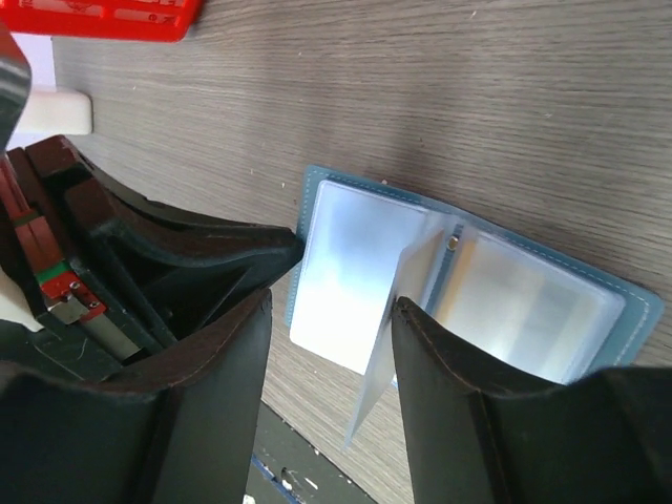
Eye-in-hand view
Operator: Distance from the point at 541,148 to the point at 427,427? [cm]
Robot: 12.0
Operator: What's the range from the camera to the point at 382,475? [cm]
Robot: 24.4
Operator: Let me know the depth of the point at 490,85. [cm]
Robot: 16.6
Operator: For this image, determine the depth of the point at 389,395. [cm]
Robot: 23.0
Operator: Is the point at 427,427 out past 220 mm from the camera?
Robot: No.
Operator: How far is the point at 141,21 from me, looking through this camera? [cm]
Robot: 27.0
